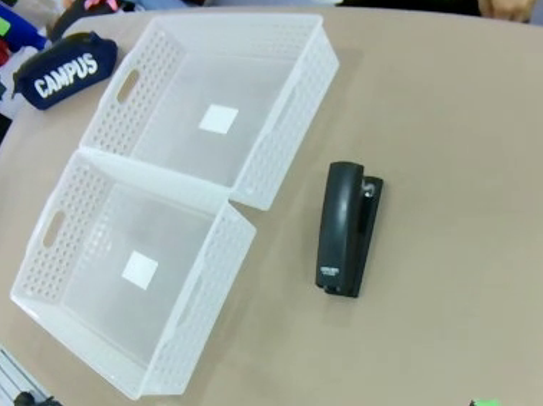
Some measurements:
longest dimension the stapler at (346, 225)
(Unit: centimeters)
11.7

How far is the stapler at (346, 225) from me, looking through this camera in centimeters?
44.8

